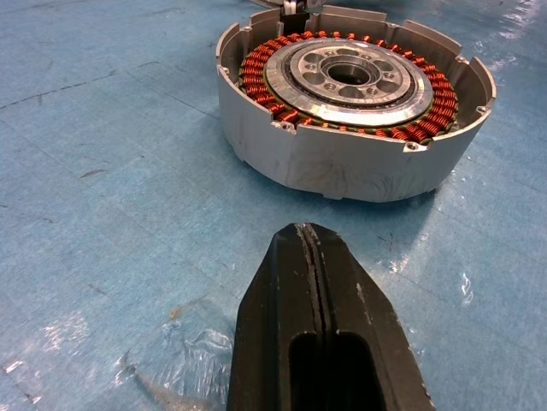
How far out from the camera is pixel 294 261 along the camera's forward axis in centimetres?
7.6

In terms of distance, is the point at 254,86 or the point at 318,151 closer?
the point at 318,151

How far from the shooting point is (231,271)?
9.8 centimetres

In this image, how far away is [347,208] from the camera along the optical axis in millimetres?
118

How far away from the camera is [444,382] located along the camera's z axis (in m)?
0.083

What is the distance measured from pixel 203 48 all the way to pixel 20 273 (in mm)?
142

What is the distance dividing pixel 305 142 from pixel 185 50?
0.121 metres

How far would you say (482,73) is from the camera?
0.402ft

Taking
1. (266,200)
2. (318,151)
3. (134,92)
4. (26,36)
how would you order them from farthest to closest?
(26,36)
(134,92)
(266,200)
(318,151)

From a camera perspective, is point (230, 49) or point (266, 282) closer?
point (266, 282)

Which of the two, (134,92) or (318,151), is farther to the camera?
(134,92)

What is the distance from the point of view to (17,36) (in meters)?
0.171

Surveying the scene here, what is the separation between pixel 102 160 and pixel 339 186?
3.35 inches

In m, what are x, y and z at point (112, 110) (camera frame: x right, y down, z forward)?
(-0.069, -0.042, 0.140)

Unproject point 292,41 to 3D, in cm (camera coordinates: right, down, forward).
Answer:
(0.8, -7.3, 14.4)

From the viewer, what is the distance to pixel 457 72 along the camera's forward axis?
0.439 ft

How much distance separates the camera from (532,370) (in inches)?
3.42

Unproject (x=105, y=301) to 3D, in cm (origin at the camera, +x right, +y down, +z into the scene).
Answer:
(-4.5, 2.5, 8.9)

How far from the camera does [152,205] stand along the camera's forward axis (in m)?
0.110

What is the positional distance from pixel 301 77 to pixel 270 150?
36mm

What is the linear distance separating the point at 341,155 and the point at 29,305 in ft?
0.305

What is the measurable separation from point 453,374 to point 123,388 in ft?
0.264

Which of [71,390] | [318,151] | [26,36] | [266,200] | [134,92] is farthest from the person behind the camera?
[26,36]
